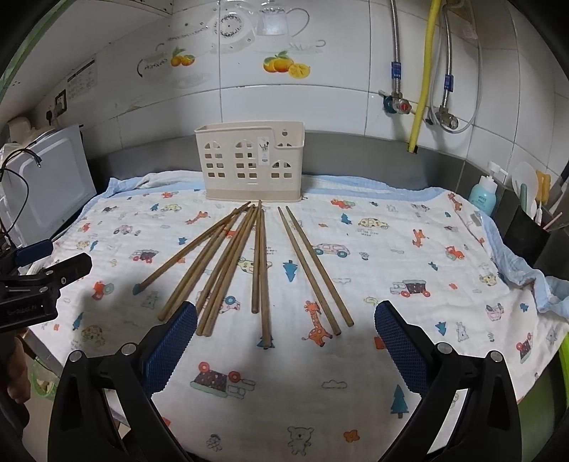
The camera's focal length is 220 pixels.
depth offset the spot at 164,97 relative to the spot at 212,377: 23.1 cm
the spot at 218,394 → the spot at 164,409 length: 5.5 cm
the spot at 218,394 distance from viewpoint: 14.9 cm
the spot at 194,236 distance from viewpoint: 32.5 cm
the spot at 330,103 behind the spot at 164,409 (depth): 27.7 cm
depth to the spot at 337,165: 47.4 cm
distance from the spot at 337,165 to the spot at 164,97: 46.2 cm
